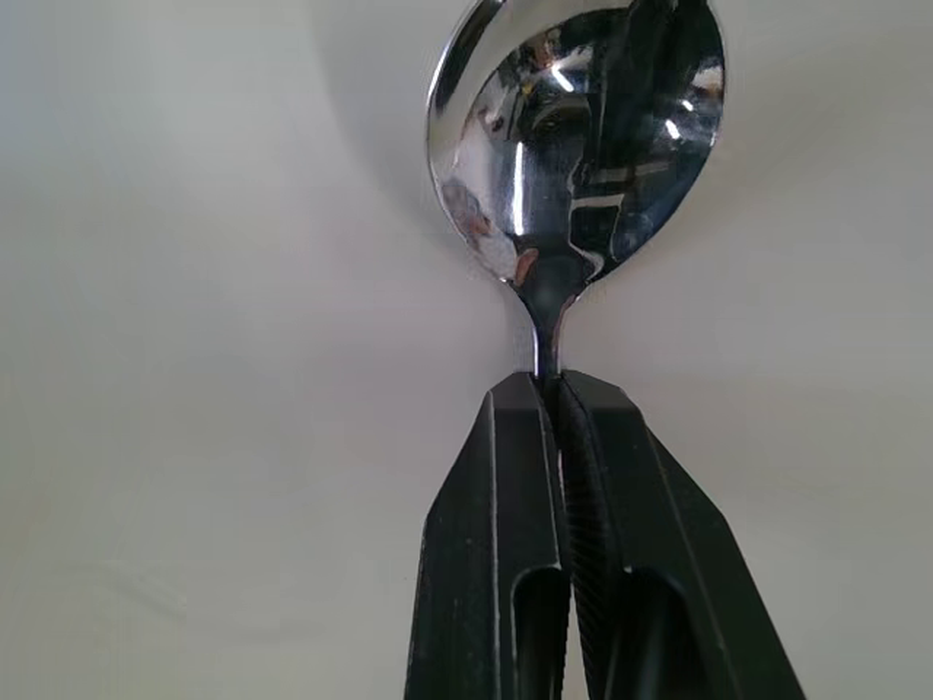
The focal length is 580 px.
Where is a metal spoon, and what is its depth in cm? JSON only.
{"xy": [575, 110], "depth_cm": 8.8}
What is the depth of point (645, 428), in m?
0.074
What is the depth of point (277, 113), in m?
0.100
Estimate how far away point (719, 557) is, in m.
0.061
